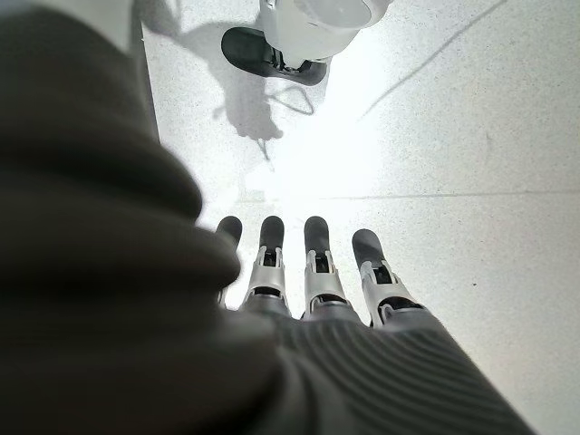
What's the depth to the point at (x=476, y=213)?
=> 494mm
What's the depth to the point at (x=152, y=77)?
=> 487mm
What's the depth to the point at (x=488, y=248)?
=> 508mm
